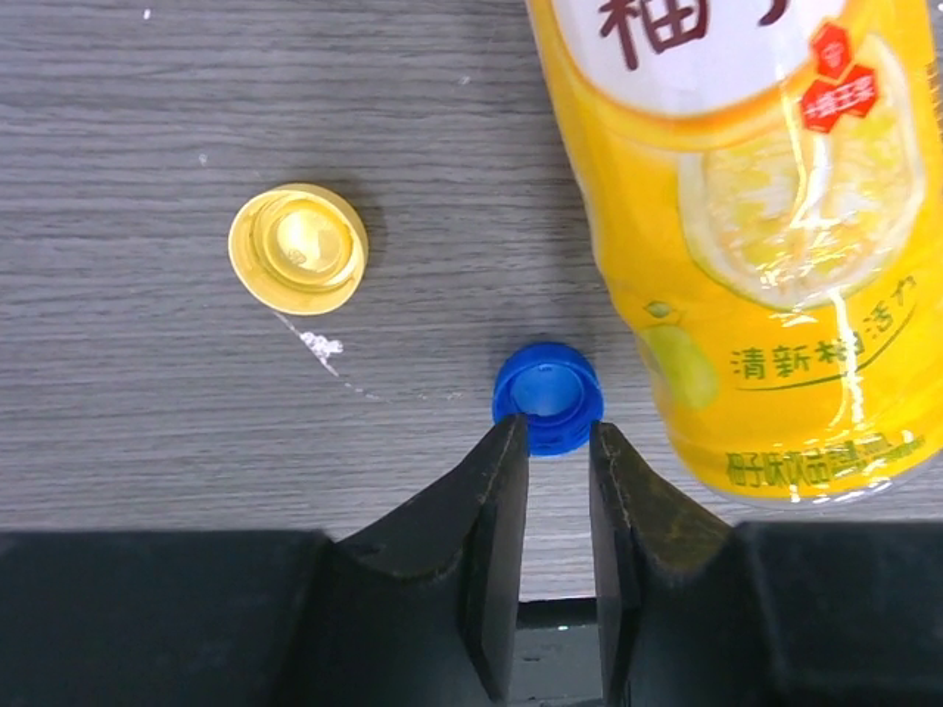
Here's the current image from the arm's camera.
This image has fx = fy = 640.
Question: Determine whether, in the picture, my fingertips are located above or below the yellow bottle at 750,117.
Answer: below

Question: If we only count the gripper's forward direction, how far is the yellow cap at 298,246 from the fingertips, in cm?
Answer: 4.0

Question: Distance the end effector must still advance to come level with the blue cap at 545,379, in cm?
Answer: 2.5

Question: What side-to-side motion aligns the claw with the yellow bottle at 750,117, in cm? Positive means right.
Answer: +3.2

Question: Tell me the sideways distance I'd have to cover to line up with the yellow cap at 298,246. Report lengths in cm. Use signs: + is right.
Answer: -6.3

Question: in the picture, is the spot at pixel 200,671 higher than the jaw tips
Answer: no

